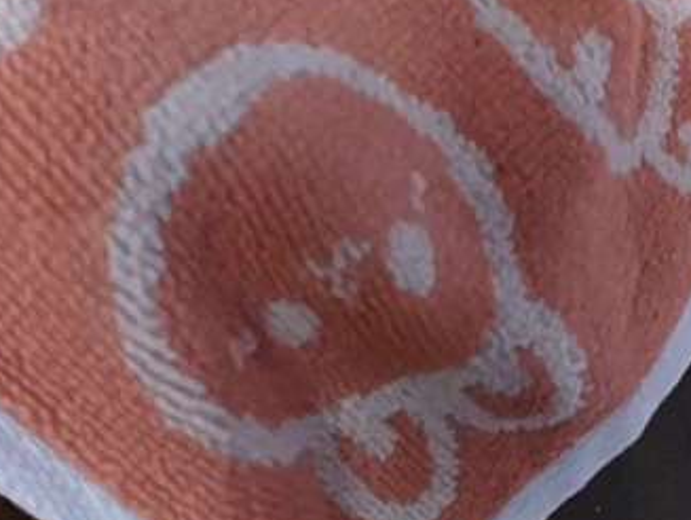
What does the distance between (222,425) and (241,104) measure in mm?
32

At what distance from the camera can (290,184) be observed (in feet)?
0.242

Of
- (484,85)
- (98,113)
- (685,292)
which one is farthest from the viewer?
(685,292)

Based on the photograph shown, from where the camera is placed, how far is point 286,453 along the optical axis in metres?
0.077

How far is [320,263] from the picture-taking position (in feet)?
0.252

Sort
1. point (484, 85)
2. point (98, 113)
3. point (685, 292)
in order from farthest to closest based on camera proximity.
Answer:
point (685, 292) → point (484, 85) → point (98, 113)

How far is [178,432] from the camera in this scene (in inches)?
2.70

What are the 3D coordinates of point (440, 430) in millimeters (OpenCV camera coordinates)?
(12, 22, 89)

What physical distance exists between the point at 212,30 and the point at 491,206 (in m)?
0.039

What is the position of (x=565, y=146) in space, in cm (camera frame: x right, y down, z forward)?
(2.9, -1.5, 9.0)

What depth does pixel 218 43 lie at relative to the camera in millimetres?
70

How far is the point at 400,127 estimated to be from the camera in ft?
0.262

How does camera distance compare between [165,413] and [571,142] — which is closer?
[165,413]

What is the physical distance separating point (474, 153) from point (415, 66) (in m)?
0.013

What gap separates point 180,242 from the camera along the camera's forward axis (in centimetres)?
6.9

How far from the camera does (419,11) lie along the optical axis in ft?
0.261

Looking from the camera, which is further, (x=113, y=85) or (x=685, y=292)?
(x=685, y=292)

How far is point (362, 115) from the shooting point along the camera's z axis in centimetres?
7.8

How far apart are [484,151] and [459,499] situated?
4.6 centimetres

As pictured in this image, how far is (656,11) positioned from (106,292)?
8.2cm

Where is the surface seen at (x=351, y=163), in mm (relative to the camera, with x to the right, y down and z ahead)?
(1, -10, 77)

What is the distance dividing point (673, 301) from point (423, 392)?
0.047m

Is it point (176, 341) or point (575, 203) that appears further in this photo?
point (575, 203)
